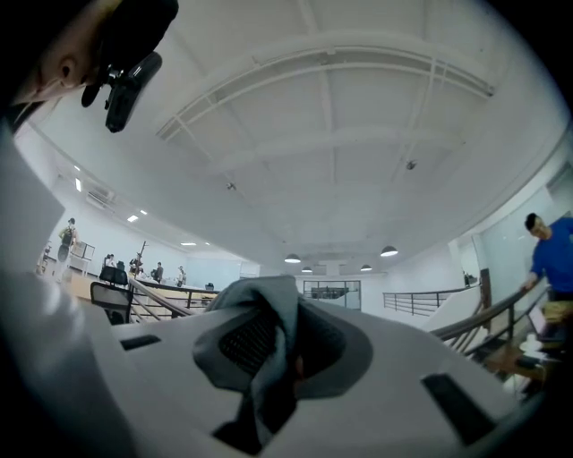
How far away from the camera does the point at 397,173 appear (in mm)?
2483

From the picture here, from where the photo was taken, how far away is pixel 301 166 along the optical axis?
109.95 inches

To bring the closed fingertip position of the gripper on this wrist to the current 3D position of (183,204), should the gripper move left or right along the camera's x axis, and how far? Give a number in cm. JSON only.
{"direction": "left", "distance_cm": 211.5}

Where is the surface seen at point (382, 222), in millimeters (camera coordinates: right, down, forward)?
(3191, -328, 4016)

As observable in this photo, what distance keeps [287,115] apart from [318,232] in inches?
152.03

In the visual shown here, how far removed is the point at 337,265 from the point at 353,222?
8.852 feet

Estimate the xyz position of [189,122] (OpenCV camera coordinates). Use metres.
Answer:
(-1.567, -1.750, 1.506)

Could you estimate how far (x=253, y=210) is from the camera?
4.25 metres

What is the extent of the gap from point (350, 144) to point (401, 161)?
4.223ft

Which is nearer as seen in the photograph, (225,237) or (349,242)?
(225,237)

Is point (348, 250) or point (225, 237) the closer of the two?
point (225, 237)

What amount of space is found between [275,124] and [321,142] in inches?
33.92

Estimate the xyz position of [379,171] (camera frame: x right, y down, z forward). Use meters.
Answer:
(2.057, -1.373, 2.568)

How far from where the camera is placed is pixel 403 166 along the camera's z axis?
7.504 feet

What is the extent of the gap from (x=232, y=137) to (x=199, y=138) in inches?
26.09

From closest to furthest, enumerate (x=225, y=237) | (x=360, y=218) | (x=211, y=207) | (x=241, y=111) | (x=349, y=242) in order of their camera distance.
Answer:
(x=241, y=111) → (x=211, y=207) → (x=225, y=237) → (x=360, y=218) → (x=349, y=242)

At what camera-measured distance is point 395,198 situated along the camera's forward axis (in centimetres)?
310.1

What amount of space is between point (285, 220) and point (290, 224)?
0.28 metres

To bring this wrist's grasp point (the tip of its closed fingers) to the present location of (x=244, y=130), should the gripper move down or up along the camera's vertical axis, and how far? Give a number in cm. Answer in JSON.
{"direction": "up", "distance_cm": 184.2}

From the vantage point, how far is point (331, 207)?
384.0cm

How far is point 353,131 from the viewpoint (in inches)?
74.59

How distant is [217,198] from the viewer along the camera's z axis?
3064mm

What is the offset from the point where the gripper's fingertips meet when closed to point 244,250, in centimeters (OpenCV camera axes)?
(-137.6, 52.8, 409.9)

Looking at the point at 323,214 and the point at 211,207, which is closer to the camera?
the point at 211,207

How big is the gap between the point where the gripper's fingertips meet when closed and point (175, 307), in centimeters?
139.5

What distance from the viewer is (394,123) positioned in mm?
1579

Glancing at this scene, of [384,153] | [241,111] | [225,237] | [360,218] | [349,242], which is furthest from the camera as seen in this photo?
[349,242]
